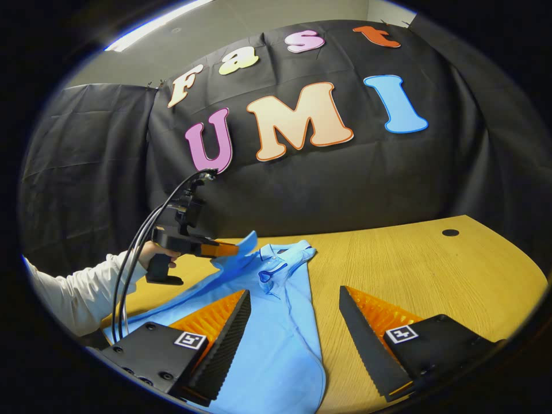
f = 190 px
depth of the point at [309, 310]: 25.2 cm
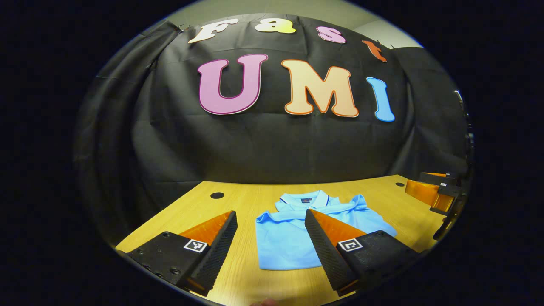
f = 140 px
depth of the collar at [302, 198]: 43.3 cm
